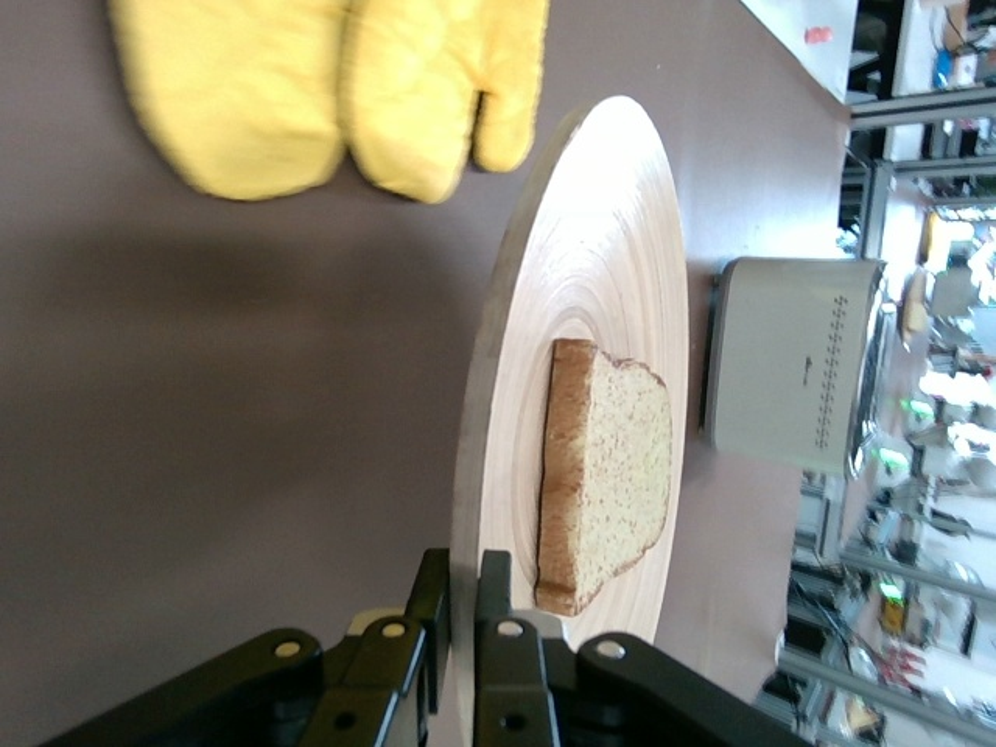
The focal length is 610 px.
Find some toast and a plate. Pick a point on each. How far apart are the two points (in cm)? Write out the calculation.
Toast: at (615, 466), depth ≈ 27.8 cm
Plate: at (599, 235), depth ≈ 26.2 cm
Gap across the image ≈ 10.3 cm
Depth gap = 27.8 - 26.2 = 1.6 cm
Total distance = sqrt(gap across the image^2 + depth gap^2) = sqrt(10.3^2 + 1.6^2) = 10.4 cm
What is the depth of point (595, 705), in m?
0.107
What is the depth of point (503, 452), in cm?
21.3
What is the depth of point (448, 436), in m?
0.388
